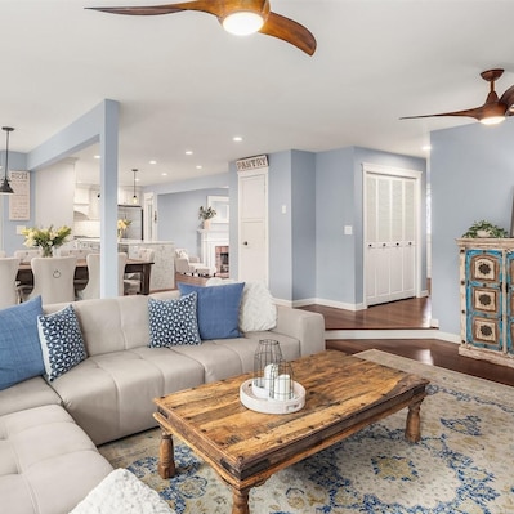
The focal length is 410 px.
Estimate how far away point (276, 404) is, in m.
1.94
